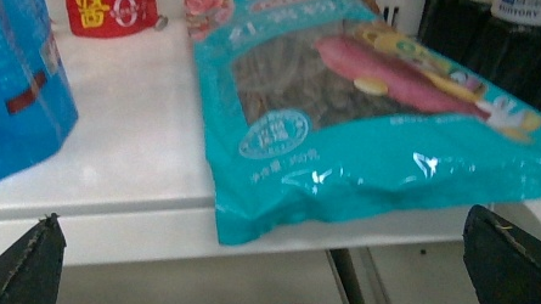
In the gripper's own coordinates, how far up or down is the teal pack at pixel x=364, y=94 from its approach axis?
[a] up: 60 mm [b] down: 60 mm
b
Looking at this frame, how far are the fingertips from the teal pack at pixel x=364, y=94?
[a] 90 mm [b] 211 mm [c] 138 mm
b
